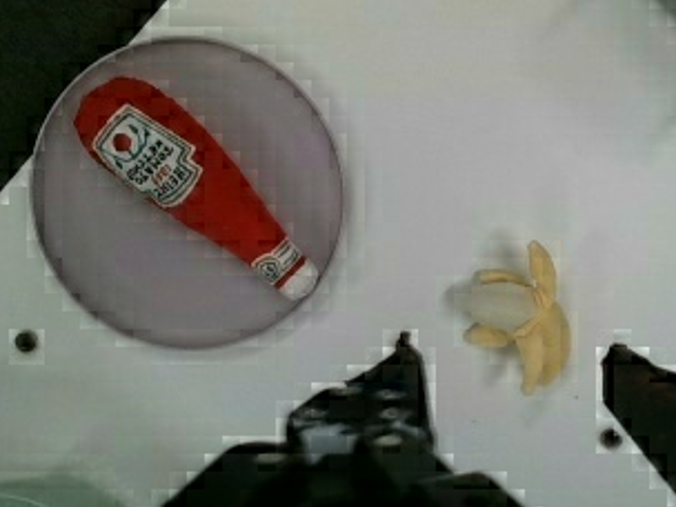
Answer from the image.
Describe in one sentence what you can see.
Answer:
A red ketchup bottle lies on a round grey plate on a white table, with a partly peeled toy-like banana to the right and black gripper fingers at the bottom and right edge.
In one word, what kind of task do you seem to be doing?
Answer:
Grasping
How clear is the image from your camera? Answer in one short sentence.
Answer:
The image is low in resolution, with blocky compression marks and a blurry gripper.
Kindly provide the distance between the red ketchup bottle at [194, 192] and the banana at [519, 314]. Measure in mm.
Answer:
277
